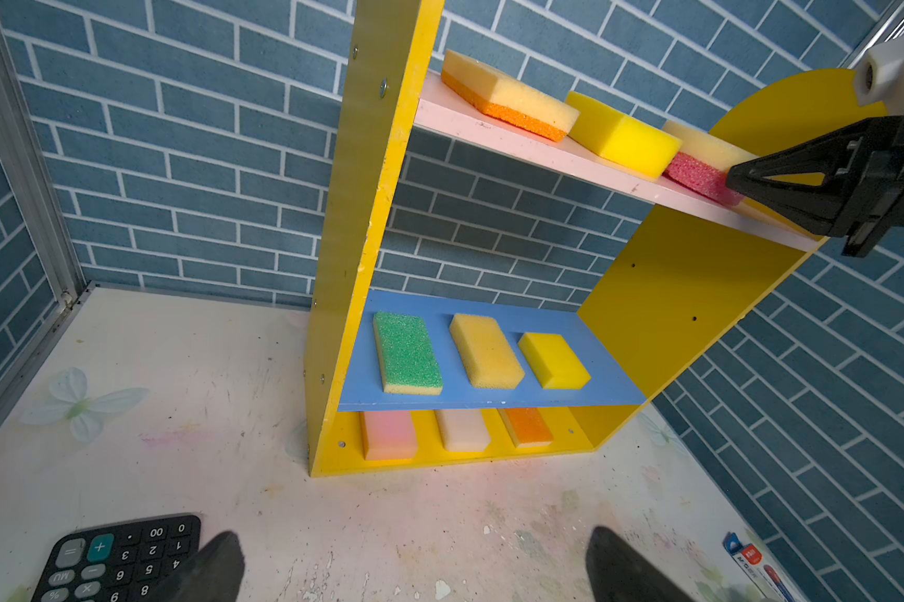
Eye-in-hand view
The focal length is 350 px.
Operator: What two moves in the plane perpendicular to the gripper's axis would put the TCP in line with the calculator located at (x=112, y=568) (millimetres)?
Robot: 273 mm to the left and 233 mm down
Operator: Approach-axis distance from fingertips to the calculator located at (x=112, y=568), please. In millimetres, please.
Robot: 145 mm
